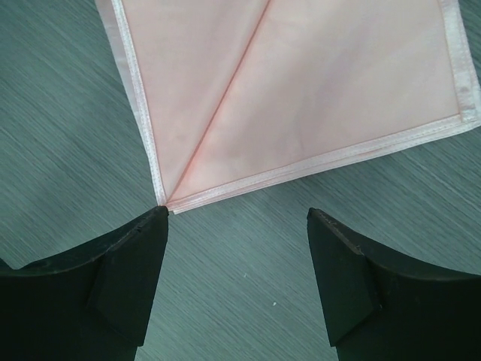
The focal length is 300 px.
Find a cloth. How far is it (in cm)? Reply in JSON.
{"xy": [254, 94], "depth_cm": 22.7}
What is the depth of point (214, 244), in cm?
25.4
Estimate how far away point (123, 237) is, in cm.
10.2
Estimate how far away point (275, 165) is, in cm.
23.0
